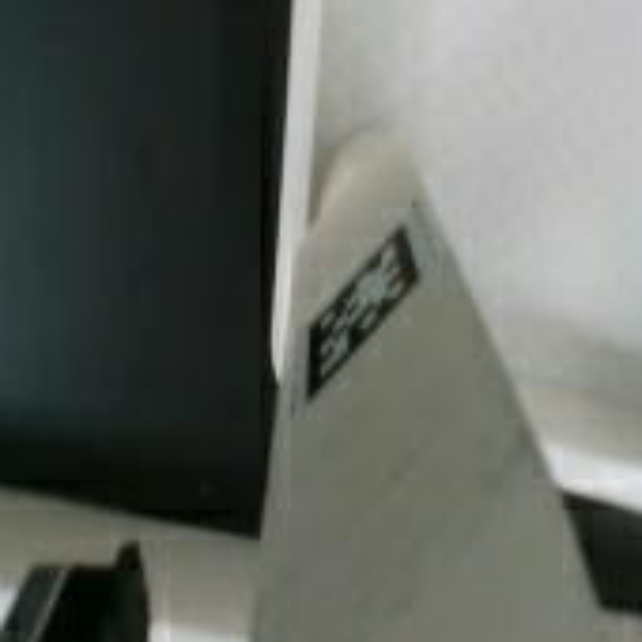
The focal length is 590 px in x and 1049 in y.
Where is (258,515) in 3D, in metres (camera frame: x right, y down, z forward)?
(-0.020, 0.036, 0.199)

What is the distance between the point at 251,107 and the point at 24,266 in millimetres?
74

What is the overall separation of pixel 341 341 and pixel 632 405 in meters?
0.128

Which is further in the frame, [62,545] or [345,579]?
[62,545]

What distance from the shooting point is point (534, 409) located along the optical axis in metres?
0.180

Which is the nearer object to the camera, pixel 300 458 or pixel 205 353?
pixel 300 458

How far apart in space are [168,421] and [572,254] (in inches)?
5.05

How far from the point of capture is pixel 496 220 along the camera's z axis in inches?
6.84

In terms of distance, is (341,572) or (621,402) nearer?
(341,572)

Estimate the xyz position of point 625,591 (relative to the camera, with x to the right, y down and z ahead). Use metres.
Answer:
(0.093, 0.047, 0.180)

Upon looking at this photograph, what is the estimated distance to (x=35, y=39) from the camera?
173 mm

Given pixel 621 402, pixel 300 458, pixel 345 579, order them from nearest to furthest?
1. pixel 345 579
2. pixel 300 458
3. pixel 621 402

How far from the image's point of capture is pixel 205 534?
0.201 m

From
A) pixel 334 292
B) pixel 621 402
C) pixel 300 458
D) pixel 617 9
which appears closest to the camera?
pixel 300 458

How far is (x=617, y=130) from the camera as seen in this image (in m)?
0.168

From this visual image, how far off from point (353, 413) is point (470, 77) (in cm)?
10.6

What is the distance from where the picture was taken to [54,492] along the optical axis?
0.199 meters

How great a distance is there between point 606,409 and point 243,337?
0.114 m

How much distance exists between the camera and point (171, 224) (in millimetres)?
181

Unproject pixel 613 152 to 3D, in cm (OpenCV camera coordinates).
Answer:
(8.5, -2.8, 16.9)

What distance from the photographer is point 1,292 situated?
0.187m

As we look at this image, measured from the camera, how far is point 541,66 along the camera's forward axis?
165 mm

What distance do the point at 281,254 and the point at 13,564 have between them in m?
0.093
